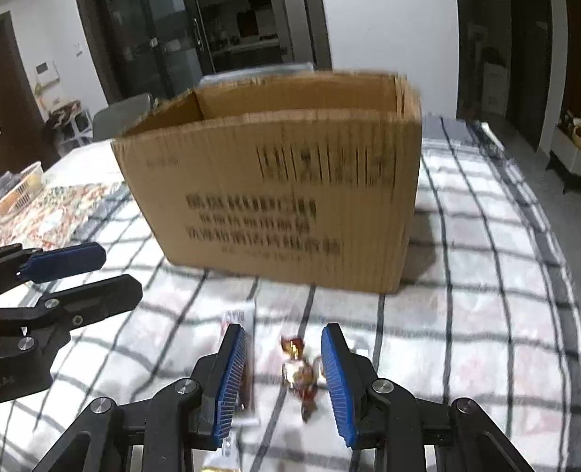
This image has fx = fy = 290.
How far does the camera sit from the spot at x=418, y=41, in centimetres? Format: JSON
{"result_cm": 96.7}

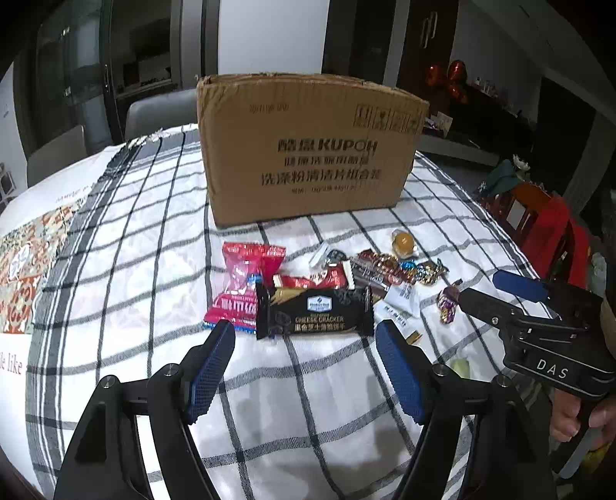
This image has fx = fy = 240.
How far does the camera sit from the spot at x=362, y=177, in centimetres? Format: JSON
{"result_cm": 24.7}

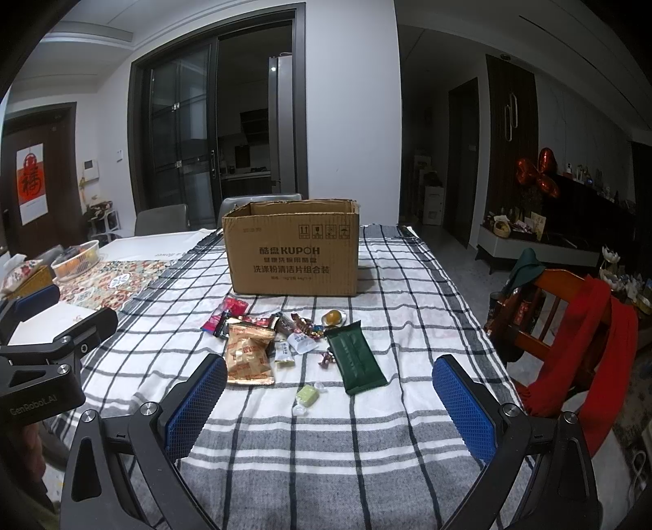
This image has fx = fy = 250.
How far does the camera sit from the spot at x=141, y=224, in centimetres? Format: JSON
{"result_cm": 96.3}

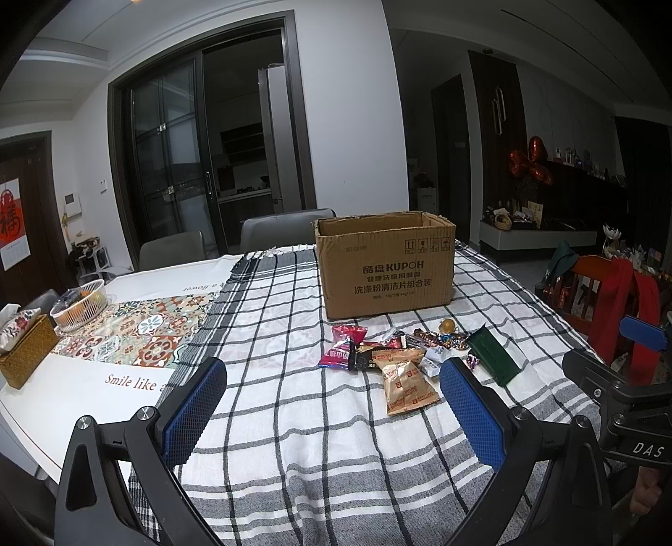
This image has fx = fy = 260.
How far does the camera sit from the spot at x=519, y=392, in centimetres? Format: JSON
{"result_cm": 24.8}

